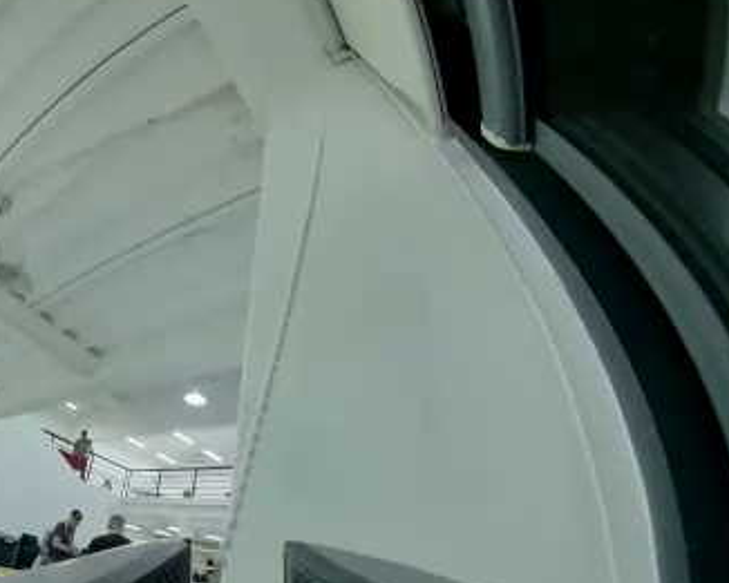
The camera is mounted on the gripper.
Camera-to-surface at (41,253) range? Answer: around 120 centimeters
Which is farther from the spot the photo was taken from, the surface at (52,287) or the surface at (54,369)? Answer: the surface at (54,369)
Does the surface at (211,269) or the surface at (403,222) sit farther from the camera? Answer: the surface at (211,269)
Less than 100 centimeters between the lens and the surface at (72,331)? Reply YES or NO. Answer: NO
What distance separates the surface at (296,443) from the camera? Answer: around 19 centimeters
Judging from the image, how far is the surface at (52,287) from the surface at (72,331)? Answer: around 43 centimeters
